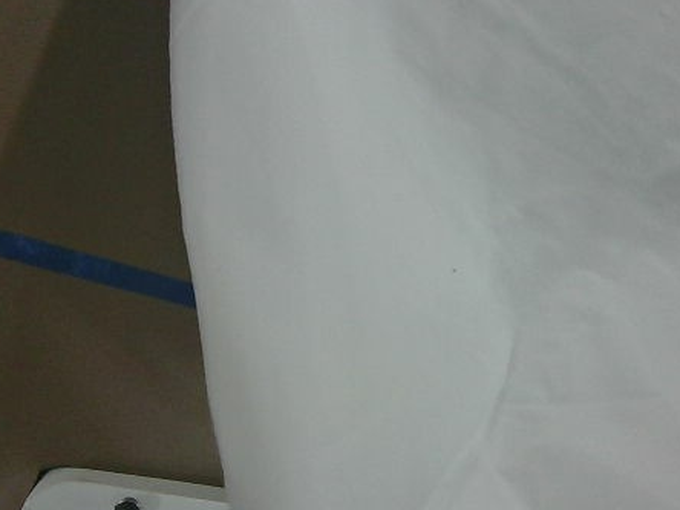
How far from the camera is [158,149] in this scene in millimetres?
266

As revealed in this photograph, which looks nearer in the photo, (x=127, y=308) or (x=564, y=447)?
(x=127, y=308)

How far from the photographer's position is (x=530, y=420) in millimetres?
336

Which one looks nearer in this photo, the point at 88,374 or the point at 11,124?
the point at 11,124

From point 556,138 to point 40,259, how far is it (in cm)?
23.7

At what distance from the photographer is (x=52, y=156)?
0.252 meters

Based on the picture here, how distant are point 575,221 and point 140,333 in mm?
218

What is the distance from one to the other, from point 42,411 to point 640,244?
30.4 centimetres

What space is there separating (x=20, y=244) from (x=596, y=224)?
27.1 cm

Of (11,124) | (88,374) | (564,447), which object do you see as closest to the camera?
(11,124)

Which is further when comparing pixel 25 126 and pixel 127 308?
pixel 127 308

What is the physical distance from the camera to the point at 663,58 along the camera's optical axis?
363 millimetres

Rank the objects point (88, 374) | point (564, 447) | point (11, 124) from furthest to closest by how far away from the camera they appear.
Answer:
point (564, 447) > point (88, 374) > point (11, 124)

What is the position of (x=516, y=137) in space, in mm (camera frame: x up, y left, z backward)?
(54, -81, -337)

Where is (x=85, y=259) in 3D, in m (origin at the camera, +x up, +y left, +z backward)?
(-0.002, 0.095, -0.261)

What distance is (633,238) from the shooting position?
381 mm

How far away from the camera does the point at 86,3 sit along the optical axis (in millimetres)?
249

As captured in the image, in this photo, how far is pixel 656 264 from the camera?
0.391 m

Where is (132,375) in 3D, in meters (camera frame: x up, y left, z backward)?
(-0.047, 0.081, -0.274)

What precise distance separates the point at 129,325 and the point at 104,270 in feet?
0.077

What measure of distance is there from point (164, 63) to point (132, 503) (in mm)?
169

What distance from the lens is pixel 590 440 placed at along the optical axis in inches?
13.57

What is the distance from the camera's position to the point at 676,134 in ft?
1.210
